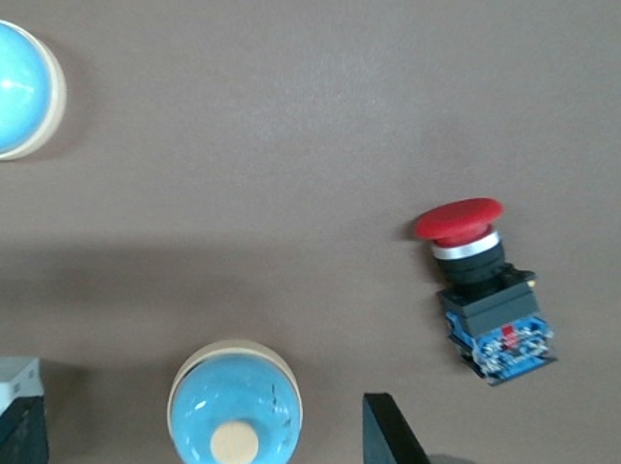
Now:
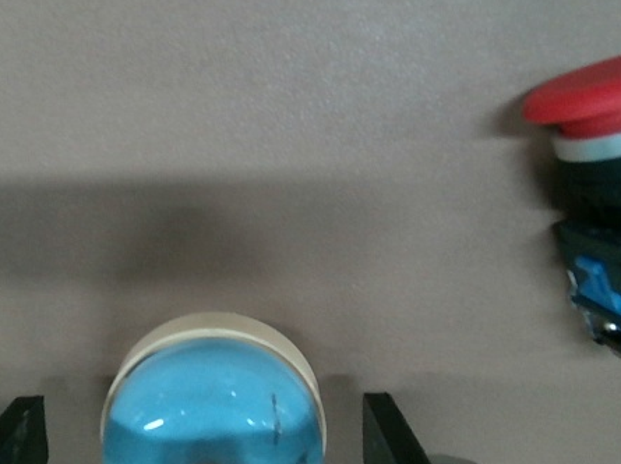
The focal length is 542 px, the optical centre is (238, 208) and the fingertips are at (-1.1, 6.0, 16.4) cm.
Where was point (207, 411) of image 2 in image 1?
[236, 393]
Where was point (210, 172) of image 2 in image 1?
[237, 255]
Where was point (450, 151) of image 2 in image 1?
[377, 247]
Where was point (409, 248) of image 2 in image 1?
[353, 304]
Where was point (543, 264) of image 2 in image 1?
[432, 315]
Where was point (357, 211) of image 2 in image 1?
[323, 280]
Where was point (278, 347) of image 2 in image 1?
[275, 361]
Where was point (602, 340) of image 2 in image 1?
[463, 361]
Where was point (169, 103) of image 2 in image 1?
[214, 214]
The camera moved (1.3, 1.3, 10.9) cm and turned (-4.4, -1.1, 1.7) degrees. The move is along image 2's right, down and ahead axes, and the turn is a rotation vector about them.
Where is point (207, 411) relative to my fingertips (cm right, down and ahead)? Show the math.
Same point in image 1: (236, 393)
Lens distortion: small
Corrected for the turn = (236, 393) rotated by (4.4, 1.1, -1.7) degrees = (251, 347)
Shift in y = 347 - 411 = -64 px
Pixels from centre = 347 - 208 = 139 px
Depth = (focal length * move down - pixels from centre * move ahead) / shift = (542 * 1.3 - 139 * 10.9) / (-64) = (704.6 - 1515.1) / (-64) = -810.5 / (-64) = 12.7 cm
Right of the camera = (x - centre x) * depth / focal length = (207 - 238) * 12.7 / 542 = -0.7 cm
Down from the camera = (y - centre y) * depth / focal length = (411 - 208) * 12.7 / 542 = 4.8 cm
From the fingertips = (right, down, depth) - fingertips = (-0.7, 4.8, 12.7) - (-1.1, 6.0, 16.4) = (0.4, -1.2, -3.7) cm
Between the fingers? maybe
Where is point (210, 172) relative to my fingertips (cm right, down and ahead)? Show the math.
Same point in image 1: (237, 255)
Lens distortion: small
Corrected for the turn = (237, 255) rotated by (4.4, 1.1, -1.7) degrees = (248, 213)
Shift in y = 213 - 172 = 41 px
Pixels from centre = 213 - 208 = 5 px
Depth = (focal length * move down - pixels from centre * move ahead) / shift = (542 * 1.3 - 5 * 10.9) / 41 = (704.6 - 54.5) / 41 = 650.1 / 41 = 15.9 cm
Right of the camera = (x - centre x) * depth / focal length = (210 - 238) * 15.9 / 542 = -0.8 cm
Down from the camera = (y - centre y) * depth / focal length = (172 - 208) * 15.9 / 542 = -1.1 cm
From the fingertips = (right, down, depth) - fingertips = (-0.8, -1.1, 15.9) - (-1.1, 6.0, 16.4) = (0.3, -7.1, -0.5) cm
Between the fingers? no
